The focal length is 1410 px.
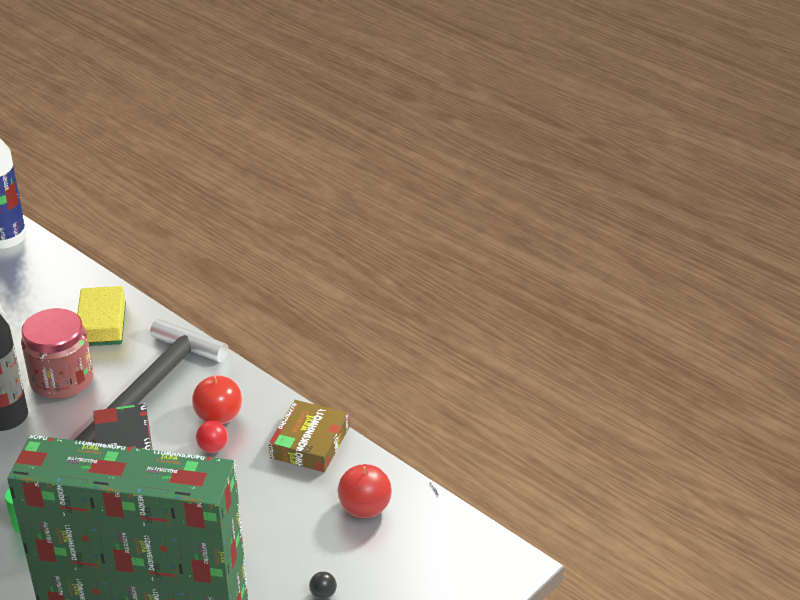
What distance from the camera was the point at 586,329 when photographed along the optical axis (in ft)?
10.039

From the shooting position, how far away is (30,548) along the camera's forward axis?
140.8 centimetres

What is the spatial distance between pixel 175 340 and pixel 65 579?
527mm

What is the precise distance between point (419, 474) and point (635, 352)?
4.461 ft

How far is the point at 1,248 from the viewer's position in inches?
82.31

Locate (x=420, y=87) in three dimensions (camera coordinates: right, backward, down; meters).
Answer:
(0.056, -3.867, -0.585)

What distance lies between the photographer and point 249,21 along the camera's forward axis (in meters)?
4.162

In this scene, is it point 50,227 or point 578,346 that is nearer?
point 578,346

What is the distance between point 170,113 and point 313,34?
57.3 centimetres

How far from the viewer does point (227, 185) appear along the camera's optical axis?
3.487 meters

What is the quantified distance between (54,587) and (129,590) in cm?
8.2

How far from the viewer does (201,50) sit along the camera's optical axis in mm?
4023

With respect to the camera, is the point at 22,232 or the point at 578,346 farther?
the point at 578,346

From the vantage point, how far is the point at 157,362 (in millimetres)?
1854

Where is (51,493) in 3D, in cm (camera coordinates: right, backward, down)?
(-33.5, -135.0, 18.6)

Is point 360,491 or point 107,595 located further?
point 360,491

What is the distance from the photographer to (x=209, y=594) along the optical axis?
4.614 feet
